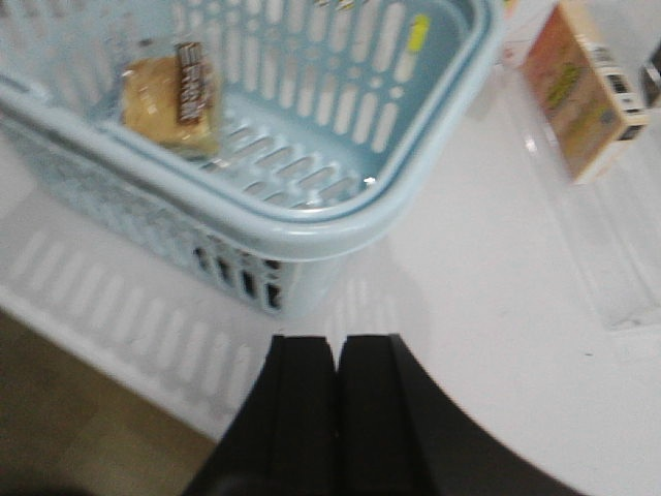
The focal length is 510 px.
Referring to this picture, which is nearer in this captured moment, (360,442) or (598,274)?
(360,442)

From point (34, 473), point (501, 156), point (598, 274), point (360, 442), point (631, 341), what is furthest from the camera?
point (34, 473)

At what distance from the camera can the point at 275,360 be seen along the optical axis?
10.4cm

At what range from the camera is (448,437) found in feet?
0.250

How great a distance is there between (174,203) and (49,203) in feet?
0.831

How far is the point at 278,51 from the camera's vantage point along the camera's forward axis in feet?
1.376

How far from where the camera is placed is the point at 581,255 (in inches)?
17.62

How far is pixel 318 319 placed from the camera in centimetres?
39.4

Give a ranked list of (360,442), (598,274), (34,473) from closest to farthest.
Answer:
(360,442)
(598,274)
(34,473)

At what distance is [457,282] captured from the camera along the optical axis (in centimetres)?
42.2

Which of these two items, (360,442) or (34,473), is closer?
(360,442)

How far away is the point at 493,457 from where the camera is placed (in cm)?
7.3

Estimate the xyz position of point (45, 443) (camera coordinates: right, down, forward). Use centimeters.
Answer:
(-57.6, 42.5, 105.1)

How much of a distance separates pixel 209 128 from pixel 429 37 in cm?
18.1

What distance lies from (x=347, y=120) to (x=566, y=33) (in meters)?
0.221

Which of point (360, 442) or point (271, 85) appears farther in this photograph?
point (271, 85)

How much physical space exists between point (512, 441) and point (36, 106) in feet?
1.170

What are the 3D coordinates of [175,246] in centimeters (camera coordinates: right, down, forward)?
(-10.8, 0.7, 36.1)

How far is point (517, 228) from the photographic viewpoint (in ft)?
1.497

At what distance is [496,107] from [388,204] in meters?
0.356

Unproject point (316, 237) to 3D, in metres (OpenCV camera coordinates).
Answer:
(-0.004, 0.000, 0.216)

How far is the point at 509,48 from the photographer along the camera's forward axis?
0.543 meters

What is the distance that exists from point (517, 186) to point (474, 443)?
0.441 metres
